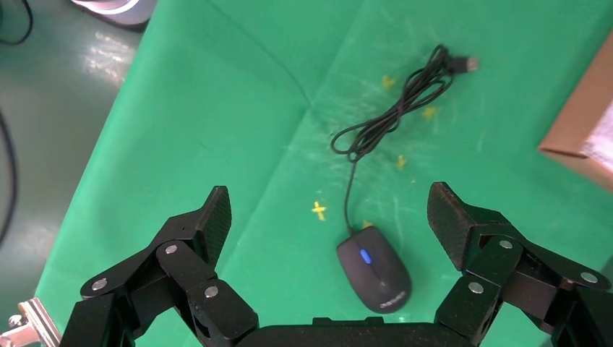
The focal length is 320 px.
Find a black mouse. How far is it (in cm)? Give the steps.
Location: (373, 267)
Edges: (353, 235), (398, 309)
Size in the image = √((398 − 353)² + (309 − 235)²) = 87 px
Actual size ≈ 9.6 cm
Depth = focal length × actual size / size in the image = 320 × 9.6 / 87 = 35.3 cm
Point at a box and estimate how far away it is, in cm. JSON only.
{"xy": [577, 142], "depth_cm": 31.1}
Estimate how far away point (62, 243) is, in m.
0.30
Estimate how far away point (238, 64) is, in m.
0.28
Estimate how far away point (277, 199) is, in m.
0.32
